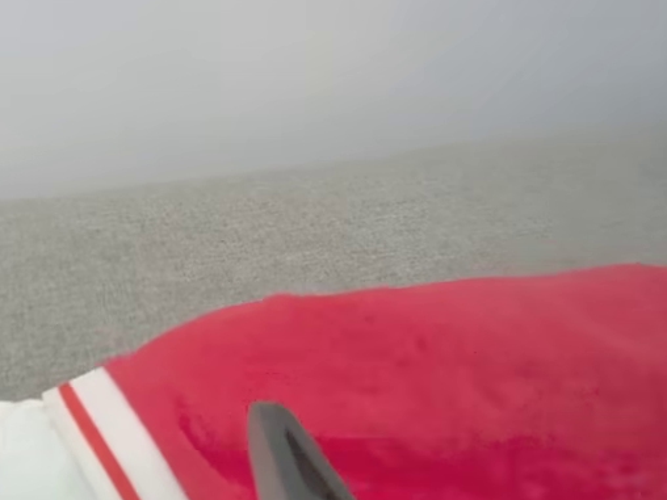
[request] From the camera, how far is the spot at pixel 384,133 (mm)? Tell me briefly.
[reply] Relative to the camera, the spot at pixel 384,133 sits at a depth of 477 millimeters.
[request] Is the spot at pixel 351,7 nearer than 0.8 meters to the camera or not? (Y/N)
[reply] Y
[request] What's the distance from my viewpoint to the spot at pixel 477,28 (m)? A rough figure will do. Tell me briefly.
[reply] The depth of the spot at pixel 477,28 is 0.46 meters.
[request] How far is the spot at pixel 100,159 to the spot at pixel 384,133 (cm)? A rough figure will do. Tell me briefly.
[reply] Going straight from the spot at pixel 100,159 to the spot at pixel 384,133 covers 19 centimeters.
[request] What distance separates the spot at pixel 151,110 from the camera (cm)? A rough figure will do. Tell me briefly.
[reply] From the viewpoint of this photo, the spot at pixel 151,110 is 40 centimeters away.
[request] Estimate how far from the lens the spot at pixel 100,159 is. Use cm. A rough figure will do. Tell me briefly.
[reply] The spot at pixel 100,159 lies at roughly 41 centimeters from the camera.
